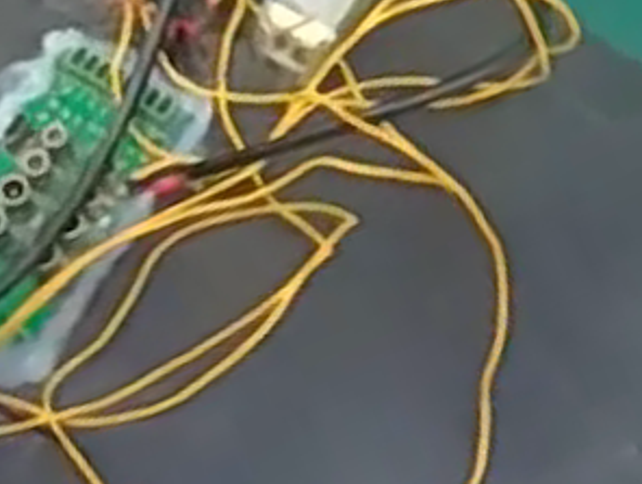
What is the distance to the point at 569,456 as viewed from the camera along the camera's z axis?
401 millimetres

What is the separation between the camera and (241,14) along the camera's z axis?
41.6 centimetres

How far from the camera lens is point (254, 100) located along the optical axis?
417 millimetres

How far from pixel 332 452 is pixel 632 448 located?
76mm

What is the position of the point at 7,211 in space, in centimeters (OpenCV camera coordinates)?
(-8.0, -0.8, 39.4)

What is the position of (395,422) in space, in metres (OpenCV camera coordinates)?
(0.019, 0.046, 0.406)

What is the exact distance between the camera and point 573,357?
41.0 centimetres

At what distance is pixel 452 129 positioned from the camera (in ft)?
1.366

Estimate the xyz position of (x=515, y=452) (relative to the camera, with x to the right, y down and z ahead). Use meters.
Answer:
(0.049, 0.053, 0.401)

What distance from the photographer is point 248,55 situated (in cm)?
42.4

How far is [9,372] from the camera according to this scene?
1.278ft

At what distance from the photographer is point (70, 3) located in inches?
16.80

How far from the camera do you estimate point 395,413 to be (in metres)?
0.407

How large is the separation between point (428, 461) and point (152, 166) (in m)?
0.104

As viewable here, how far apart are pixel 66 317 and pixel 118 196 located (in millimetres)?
35
